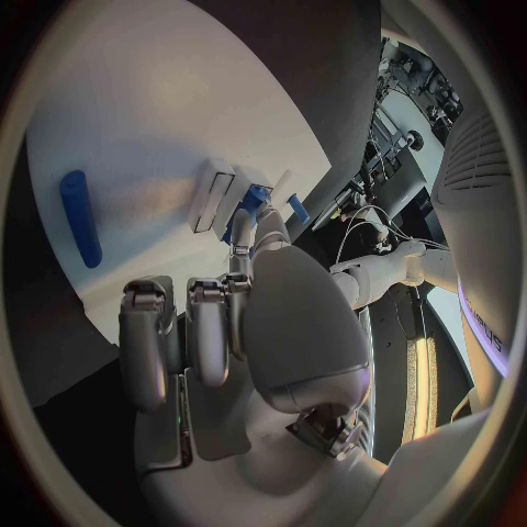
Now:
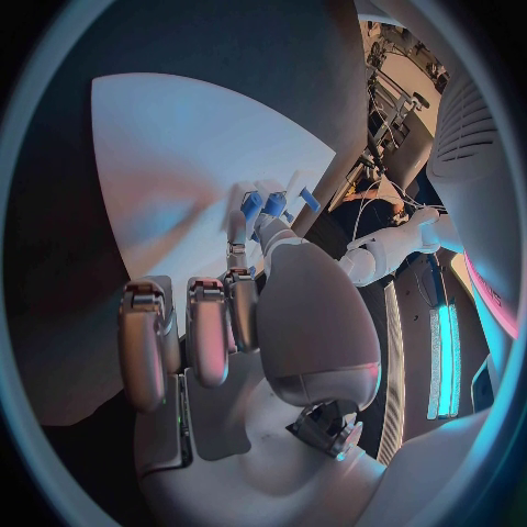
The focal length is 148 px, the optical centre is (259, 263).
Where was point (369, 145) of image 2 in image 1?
[361, 171]
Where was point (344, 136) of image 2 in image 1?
[342, 151]
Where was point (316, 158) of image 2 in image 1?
[311, 164]
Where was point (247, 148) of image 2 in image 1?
[230, 115]
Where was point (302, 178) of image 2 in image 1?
[293, 182]
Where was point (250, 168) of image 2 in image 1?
[232, 145]
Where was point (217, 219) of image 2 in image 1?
[182, 203]
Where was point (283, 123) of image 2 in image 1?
[282, 101]
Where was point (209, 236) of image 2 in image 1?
[169, 224]
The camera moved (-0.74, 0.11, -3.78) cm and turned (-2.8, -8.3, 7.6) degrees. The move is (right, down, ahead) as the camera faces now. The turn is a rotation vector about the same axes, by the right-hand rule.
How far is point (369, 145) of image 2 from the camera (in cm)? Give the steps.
In image 1: (361, 171)
Lens distortion: too large to triangulate
Depth by eye ≈ 54.4 cm
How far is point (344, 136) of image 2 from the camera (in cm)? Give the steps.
In image 1: (342, 151)
Lens distortion: too large to triangulate
Depth by eye ≈ 25.0 cm
